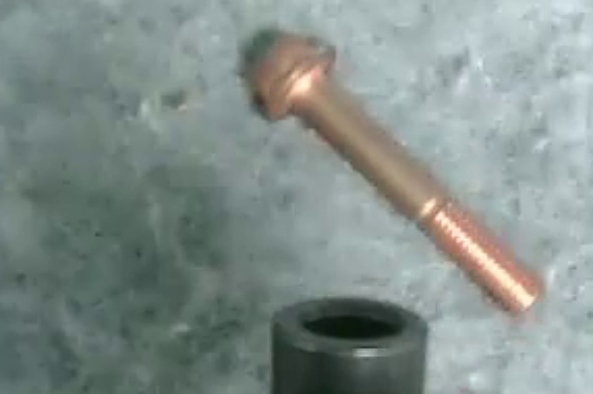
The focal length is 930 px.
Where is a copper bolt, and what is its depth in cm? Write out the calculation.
Position in the image: (289, 67)
Opposite edges: (259, 37), (501, 306)
Span in the image = √((501 - 259)² + (306 - 37)²) = 362 px
Actual span ≈ 7.6 cm
Depth = focal length × actual span / span in the image = 930 × 7.6 / 362 = 19.5 cm
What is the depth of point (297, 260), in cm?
18.5
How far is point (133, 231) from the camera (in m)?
0.18
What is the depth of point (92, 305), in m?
0.18
